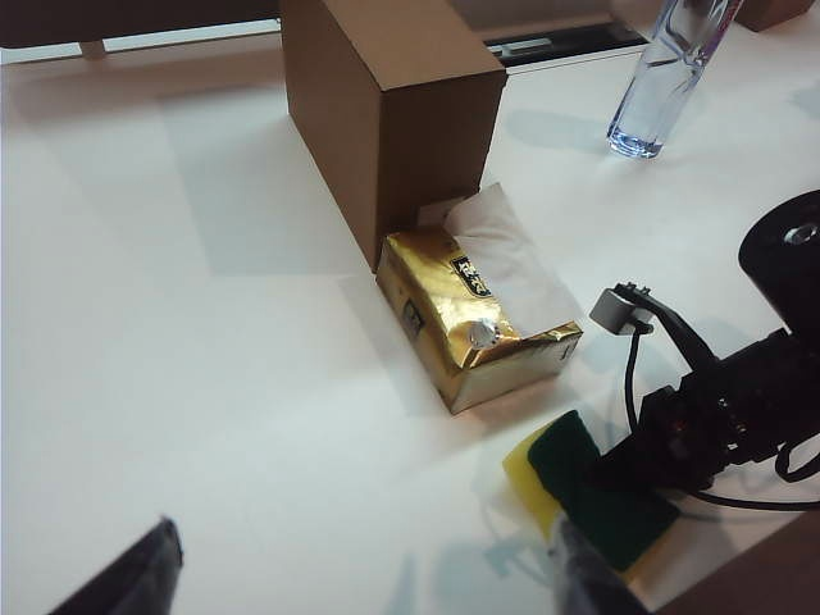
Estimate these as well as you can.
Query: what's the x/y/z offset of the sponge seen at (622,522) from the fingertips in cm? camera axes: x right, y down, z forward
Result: (13.7, 9.8, 27.7)
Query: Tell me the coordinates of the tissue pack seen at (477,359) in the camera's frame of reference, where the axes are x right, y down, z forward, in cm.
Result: (3.7, 3.3, 38.3)
